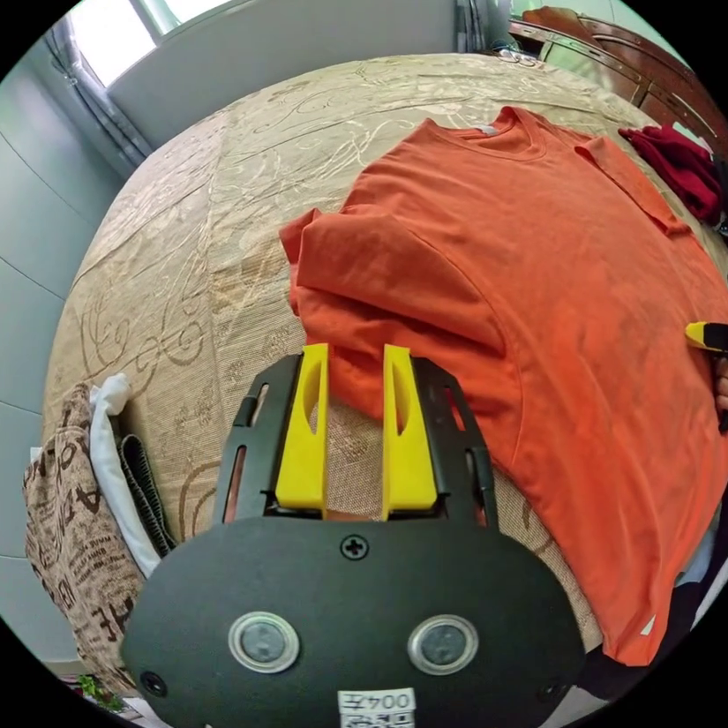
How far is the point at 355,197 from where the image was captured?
0.827ft

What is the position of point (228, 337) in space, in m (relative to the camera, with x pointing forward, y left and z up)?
(0.244, 0.146, 0.028)

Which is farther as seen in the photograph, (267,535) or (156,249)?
(156,249)

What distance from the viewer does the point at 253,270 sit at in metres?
0.266

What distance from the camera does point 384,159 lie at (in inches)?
10.74

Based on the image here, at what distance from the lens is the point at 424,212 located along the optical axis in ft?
0.765

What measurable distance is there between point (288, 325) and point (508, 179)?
34.3 centimetres

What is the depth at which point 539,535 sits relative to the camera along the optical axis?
0.488 ft

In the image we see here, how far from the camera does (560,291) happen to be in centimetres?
19.5

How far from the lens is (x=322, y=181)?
0.988 ft

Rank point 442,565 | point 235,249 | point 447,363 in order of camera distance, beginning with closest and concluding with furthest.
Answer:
1. point 442,565
2. point 447,363
3. point 235,249

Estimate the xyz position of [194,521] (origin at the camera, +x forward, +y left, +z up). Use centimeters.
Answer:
(19.8, 17.8, -17.1)

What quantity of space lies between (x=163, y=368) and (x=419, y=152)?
45.6 cm

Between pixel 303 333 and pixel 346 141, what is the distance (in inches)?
14.72

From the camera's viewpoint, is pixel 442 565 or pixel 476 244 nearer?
pixel 442 565

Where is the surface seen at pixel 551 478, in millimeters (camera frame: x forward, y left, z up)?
(153, -147, -91)

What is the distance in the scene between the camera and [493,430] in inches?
6.91

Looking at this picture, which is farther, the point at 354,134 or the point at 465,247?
the point at 354,134

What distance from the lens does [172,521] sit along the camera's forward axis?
20.1cm

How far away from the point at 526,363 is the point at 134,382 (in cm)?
46.6

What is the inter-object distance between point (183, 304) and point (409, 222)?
0.299 metres

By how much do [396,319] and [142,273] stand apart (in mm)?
471

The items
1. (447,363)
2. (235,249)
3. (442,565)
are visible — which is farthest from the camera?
(235,249)
